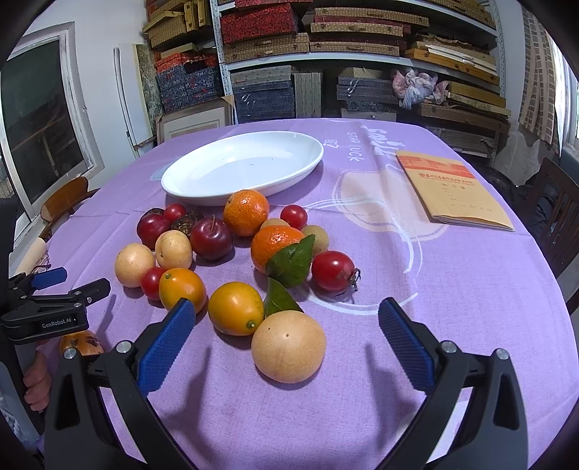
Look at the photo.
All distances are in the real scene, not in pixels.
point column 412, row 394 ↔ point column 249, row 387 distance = 10.6 centimetres
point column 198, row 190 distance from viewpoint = 31.3 centimetres
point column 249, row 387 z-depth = 11.8 centimetres
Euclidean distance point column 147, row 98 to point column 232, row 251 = 175.6 centimetres
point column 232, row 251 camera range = 21.5 centimetres
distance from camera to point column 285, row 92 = 118.1 centimetres
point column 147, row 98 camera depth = 118.6 centimetres
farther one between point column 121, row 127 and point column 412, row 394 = Point column 121, row 127
